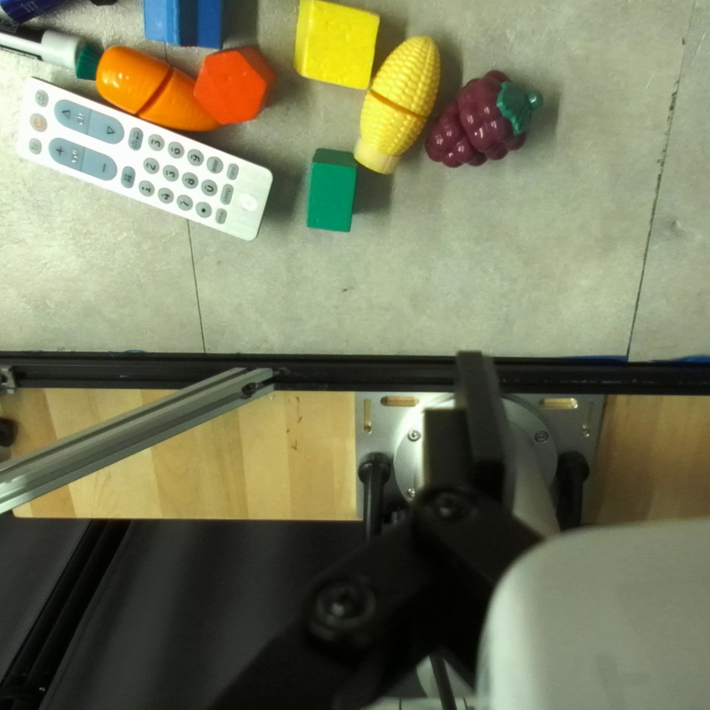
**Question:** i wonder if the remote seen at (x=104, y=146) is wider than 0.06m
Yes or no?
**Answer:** no

